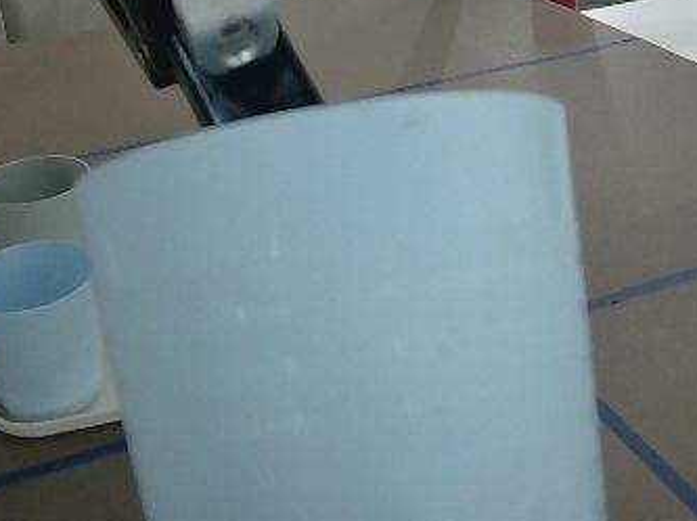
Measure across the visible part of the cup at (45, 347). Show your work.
Real size ~ 10.1 cm
Edge pixels: (12, 245), (67, 412)
Apparent size = sqrt((67 - 12)**2 + (412 - 245)**2) = 176 px
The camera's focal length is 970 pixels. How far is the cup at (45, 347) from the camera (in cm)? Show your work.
Distance = focal length * real size / apparent size = 970 * 10.1 / 176 = 55.7 cm
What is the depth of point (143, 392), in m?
0.120
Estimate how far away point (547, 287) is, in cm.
11.8
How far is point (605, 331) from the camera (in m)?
0.594
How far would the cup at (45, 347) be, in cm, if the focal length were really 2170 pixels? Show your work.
Distance = focal length * real size / apparent size = 2170 * 10.1 / 176 = 124.5 cm
